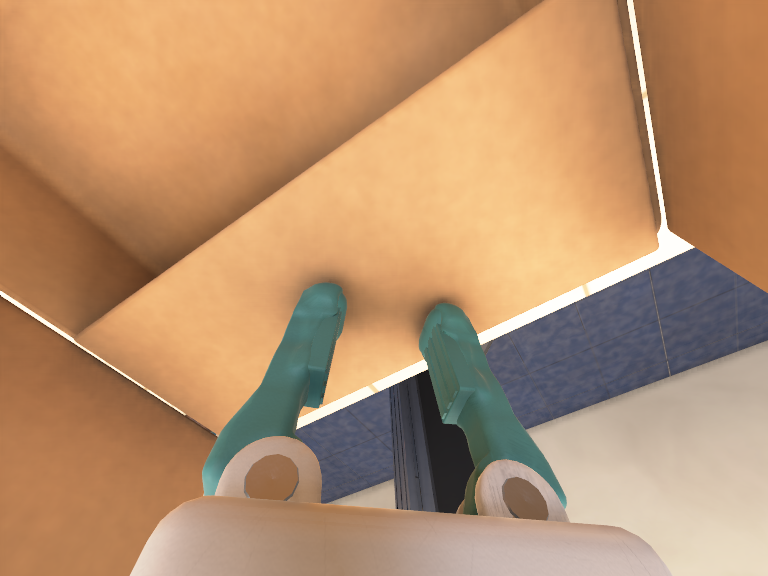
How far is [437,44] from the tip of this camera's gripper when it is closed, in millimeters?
114

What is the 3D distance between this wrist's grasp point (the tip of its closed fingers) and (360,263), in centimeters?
2.4

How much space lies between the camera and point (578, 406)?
5.211ft

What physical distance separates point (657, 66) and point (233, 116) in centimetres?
15.1

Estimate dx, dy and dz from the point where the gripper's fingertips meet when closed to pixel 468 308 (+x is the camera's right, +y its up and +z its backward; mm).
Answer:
(33, 4, -2)

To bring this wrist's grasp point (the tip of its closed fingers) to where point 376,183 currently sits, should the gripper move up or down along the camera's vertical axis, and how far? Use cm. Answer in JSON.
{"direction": "up", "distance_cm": 4.5}

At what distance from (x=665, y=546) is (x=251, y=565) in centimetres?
172.9

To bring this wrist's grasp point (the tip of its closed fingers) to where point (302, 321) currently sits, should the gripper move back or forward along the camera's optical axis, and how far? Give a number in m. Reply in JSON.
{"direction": "back", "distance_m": 0.024}

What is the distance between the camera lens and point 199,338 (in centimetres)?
12.8

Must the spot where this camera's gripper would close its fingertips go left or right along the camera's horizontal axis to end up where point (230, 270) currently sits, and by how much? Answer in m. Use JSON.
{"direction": "left", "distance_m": 0.055}

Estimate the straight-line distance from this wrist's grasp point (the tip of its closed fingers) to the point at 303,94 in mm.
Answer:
103

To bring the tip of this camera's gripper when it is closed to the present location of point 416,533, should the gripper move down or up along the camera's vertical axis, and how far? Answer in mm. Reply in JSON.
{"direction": "down", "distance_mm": 20}

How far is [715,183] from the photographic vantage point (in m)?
0.081

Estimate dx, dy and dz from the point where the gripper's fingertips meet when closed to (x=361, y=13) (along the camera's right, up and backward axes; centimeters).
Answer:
(-0.9, 12.0, -0.2)

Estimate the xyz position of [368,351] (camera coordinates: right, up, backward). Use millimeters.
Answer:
(-7, -27, -135)

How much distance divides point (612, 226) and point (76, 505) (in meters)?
0.208

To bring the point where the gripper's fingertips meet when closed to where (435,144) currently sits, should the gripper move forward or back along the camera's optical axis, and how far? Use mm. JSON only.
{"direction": "back", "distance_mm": 29}

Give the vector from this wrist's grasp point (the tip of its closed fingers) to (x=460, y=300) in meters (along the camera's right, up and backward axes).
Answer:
(0.030, 0.007, 0.000)

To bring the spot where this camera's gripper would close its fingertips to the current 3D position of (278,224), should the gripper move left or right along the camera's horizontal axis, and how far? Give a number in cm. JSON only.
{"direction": "left", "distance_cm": 3.5}

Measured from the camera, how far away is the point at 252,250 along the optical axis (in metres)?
0.109
